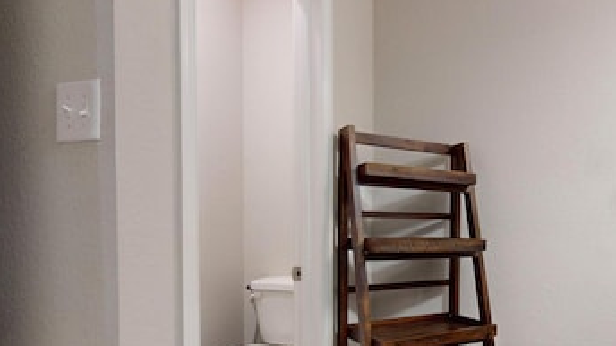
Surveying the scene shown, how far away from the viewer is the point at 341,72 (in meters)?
1.77

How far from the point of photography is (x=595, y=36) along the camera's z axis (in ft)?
5.32

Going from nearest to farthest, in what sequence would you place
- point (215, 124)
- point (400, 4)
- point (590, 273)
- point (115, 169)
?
point (115, 169), point (590, 273), point (400, 4), point (215, 124)

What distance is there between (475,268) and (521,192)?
0.41 m

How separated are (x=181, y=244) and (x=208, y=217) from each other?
62.4 inches

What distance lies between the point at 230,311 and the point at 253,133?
3.49 feet

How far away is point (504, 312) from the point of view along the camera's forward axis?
1.65 meters

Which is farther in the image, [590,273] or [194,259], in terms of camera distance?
[590,273]

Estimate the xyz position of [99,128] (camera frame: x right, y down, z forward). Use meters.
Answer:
(-0.36, -0.07, 0.91)

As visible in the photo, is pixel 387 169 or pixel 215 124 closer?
pixel 387 169

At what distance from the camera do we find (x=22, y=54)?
1.02m

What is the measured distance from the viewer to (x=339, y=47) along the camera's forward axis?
178 centimetres

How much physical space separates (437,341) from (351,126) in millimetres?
880

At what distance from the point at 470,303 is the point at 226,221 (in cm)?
149

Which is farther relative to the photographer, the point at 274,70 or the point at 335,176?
the point at 274,70

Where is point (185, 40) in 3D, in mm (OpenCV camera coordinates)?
(-240, -273, 1047)

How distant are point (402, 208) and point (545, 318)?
0.80 metres

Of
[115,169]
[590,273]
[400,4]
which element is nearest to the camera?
[115,169]

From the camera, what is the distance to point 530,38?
1.75m

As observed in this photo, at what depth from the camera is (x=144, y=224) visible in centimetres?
93

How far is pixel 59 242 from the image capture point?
93 cm

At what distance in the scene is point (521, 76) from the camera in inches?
68.8

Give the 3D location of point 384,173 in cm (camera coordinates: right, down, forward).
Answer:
(28, 0, 152)
